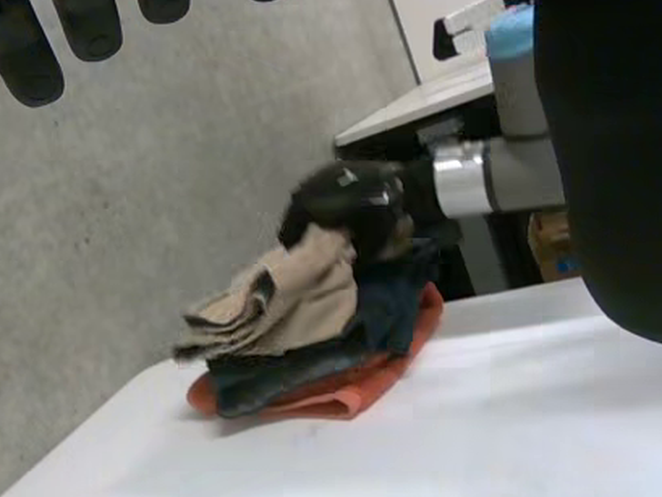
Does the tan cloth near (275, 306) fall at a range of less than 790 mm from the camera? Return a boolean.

True

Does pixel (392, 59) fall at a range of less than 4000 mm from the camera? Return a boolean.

True

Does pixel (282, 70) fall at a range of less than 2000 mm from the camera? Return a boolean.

True

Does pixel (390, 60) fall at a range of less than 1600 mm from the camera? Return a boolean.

False

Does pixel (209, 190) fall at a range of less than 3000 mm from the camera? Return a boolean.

True

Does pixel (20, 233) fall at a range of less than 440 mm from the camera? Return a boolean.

False

